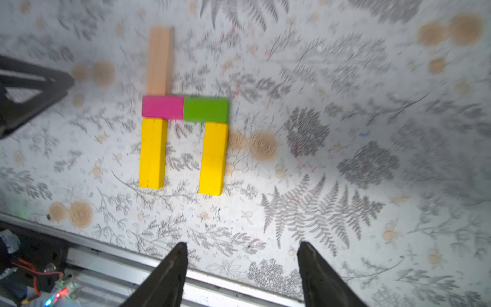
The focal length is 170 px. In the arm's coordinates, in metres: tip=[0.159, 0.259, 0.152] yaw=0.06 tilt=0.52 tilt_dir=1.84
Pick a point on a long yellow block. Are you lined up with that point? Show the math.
Long yellow block: at (215, 130)
Where the gripper would land: (256, 197)
Gap right in the image ≈ -0.054 m
Gap up in the image ≈ 0.084 m
Image right, in the arm's axes = (cos(yaw), sin(yaw)) = (cos(0.06), sin(0.06)) = (0.998, 0.060)
Image up, in the arm's axes = (-sin(yaw), cos(yaw)) = (-0.060, 0.998)
Move = gap right × image right + gap up × image up = -0.054 × (0.998, 0.060) + 0.084 × (-0.060, 0.998) = (-0.059, 0.081) m
New position = tip + move = (0.159, 0.259) + (-0.059, 0.081) = (0.100, 0.340) m
Length of the move = √((-0.059)² + 0.081²) = 0.100 m
Lined up (within 0.02 m)? 0.100 ≥ 0.02, so no
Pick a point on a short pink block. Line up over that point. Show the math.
Short pink block: at (159, 107)
Where the gripper would land: (256, 197)
Gap right in the image ≈ -0.134 m
Gap up in the image ≈ 0.115 m
Image right, in the arm's axes = (cos(yaw), sin(yaw)) = (cos(0.06), sin(0.06)) = (0.998, 0.060)
Image up, in the arm's axes = (-sin(yaw), cos(yaw)) = (-0.060, 0.998)
Move = gap right × image right + gap up × image up = -0.134 × (0.998, 0.060) + 0.115 × (-0.060, 0.998) = (-0.141, 0.107) m
New position = tip + move = (0.159, 0.259) + (-0.141, 0.107) = (0.018, 0.366) m
Length of the move = √((-0.141)² + 0.107²) = 0.177 m
Lined up before moving (within 0.02 m)? 0.177 ≥ 0.02, so no
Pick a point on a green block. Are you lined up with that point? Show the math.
Green block: at (203, 110)
Where the gripper would land: (256, 197)
Gap right in the image ≈ -0.072 m
Gap up in the image ≈ 0.109 m
Image right, in the arm's axes = (cos(yaw), sin(yaw)) = (cos(0.06), sin(0.06)) = (0.998, 0.060)
Image up, in the arm's axes = (-sin(yaw), cos(yaw)) = (-0.060, 0.998)
Move = gap right × image right + gap up × image up = -0.072 × (0.998, 0.060) + 0.109 × (-0.060, 0.998) = (-0.078, 0.104) m
New position = tip + move = (0.159, 0.259) + (-0.078, 0.104) = (0.081, 0.363) m
Length of the move = √((-0.078)² + 0.104²) = 0.130 m
Lined up (within 0.02 m)? 0.130 ≥ 0.02, so no
